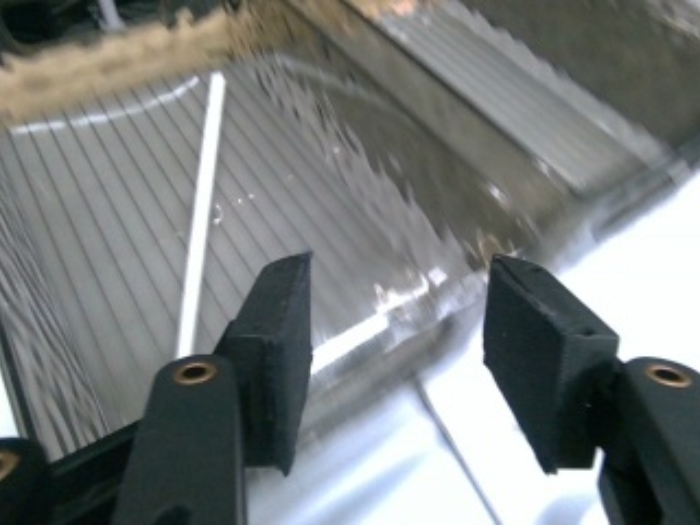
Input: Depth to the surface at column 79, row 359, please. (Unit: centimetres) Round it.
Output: 20
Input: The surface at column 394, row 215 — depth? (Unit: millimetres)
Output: 242
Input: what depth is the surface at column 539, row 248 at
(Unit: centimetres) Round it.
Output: 19
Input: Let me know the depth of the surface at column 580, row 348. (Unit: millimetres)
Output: 68
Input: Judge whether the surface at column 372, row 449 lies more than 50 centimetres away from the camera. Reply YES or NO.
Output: NO.
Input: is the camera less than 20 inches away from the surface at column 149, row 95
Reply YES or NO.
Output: YES.
